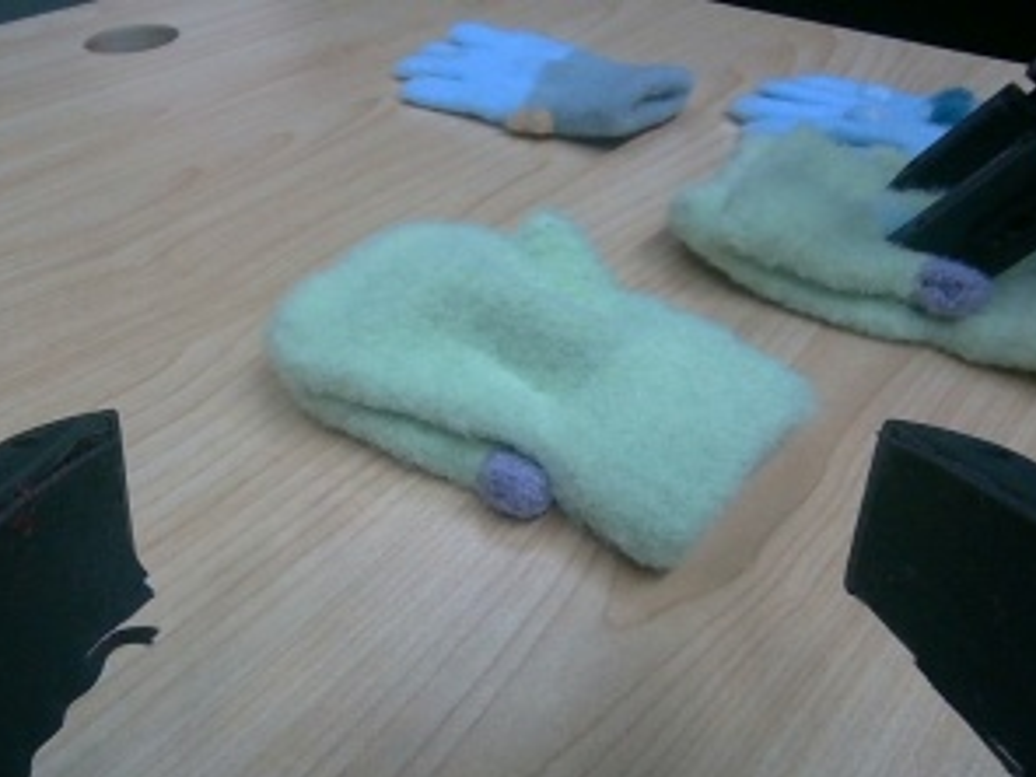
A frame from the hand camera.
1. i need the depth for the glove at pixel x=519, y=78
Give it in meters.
0.316
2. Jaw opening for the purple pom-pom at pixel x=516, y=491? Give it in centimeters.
1.5
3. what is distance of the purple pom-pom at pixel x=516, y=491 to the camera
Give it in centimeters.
15.4
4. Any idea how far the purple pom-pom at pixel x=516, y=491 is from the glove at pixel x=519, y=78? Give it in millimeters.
226
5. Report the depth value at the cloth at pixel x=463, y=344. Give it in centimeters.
17.0
